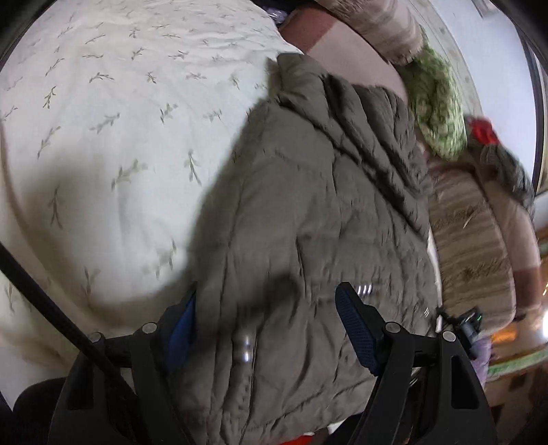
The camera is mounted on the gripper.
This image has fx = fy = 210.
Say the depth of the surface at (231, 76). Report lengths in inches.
7.9 in
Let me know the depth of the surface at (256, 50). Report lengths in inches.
10.5 in
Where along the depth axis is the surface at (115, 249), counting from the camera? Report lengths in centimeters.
9.3 cm
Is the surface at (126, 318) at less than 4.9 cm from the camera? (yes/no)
no
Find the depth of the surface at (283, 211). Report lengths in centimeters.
14.9 cm
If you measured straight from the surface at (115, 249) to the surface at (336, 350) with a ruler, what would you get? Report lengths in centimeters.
16.5 cm
